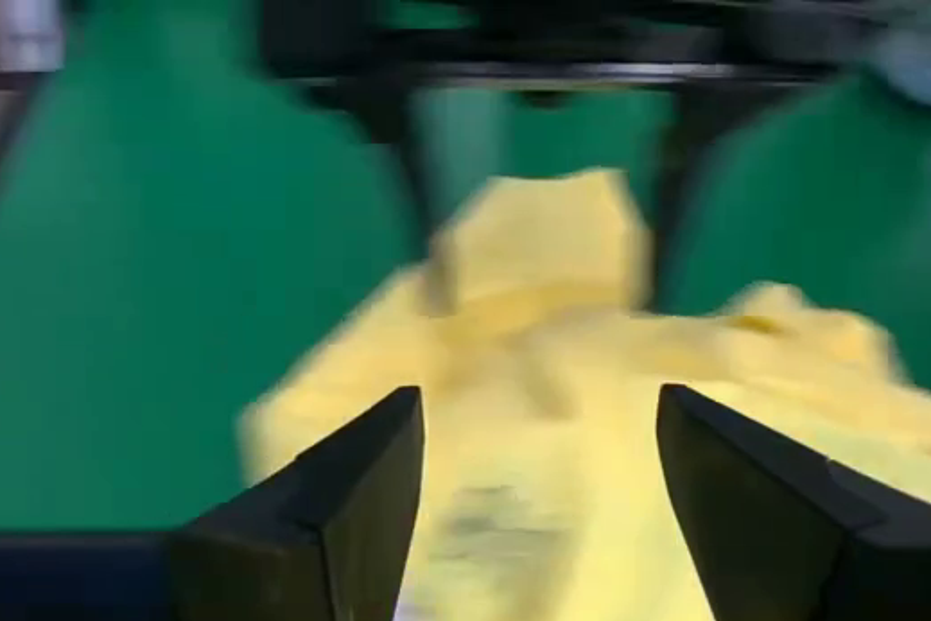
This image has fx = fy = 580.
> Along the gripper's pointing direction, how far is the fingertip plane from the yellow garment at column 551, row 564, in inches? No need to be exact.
2
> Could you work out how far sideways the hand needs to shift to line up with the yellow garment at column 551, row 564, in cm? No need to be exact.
right by 1
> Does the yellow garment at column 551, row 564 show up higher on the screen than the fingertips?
no
